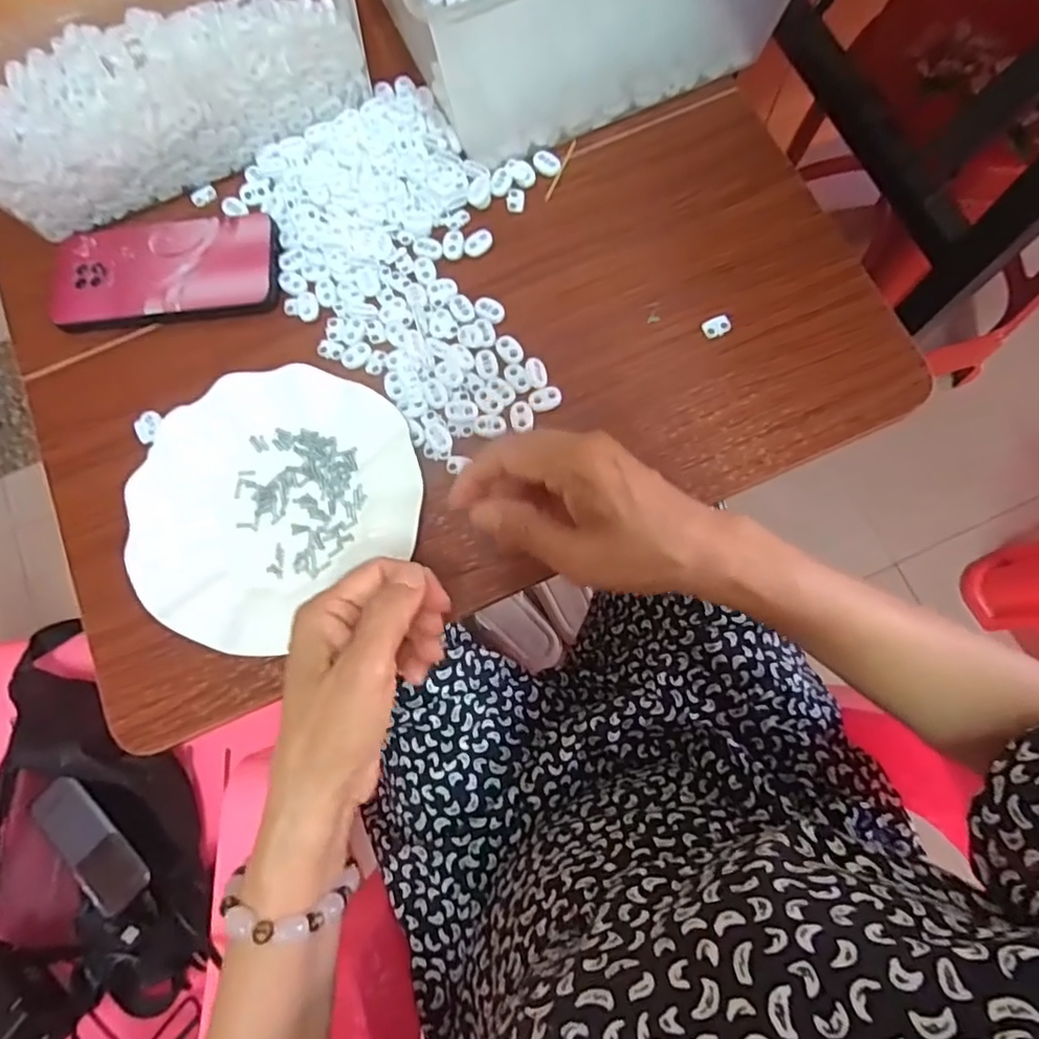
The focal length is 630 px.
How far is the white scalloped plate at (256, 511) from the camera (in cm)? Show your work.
Opposite edges: (124, 506), (422, 506)
Physical size parallel to the image plane: about 19.6 cm
Size in pixels = 422 - 124 = 298 px
Depth = focal length * physical size / size in pixels = 630 * 19.6 / 298 = 41.4 cm
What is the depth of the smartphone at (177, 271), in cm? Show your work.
Opposite edges: (52, 281), (275, 261)
Physical size parallel to the image plane: about 16.3 cm
Size in pixels = sqrt((275 - 52)^2 + (281 - 261)^2) = 224 px
Depth = focal length * physical size / size in pixels = 630 * 16.3 / 224 = 45.8 cm
